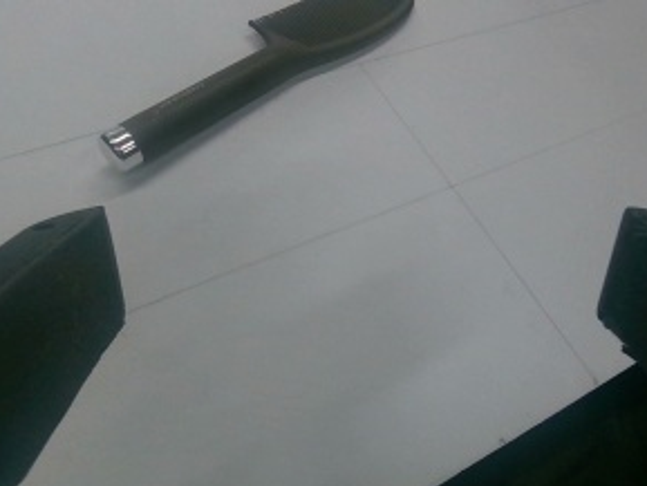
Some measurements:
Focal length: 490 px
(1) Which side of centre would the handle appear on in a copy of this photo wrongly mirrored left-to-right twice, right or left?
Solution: left
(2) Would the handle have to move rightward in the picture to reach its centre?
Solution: yes
